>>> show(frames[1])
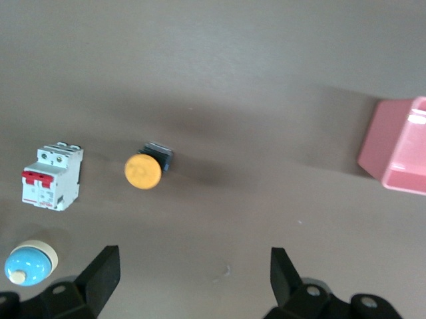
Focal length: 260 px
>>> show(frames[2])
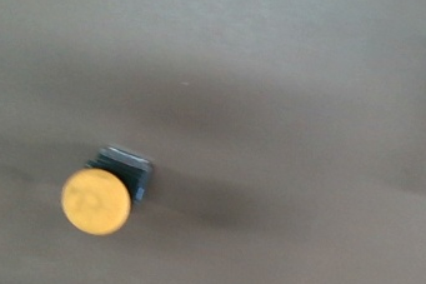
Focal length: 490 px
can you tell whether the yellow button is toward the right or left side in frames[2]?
Left.
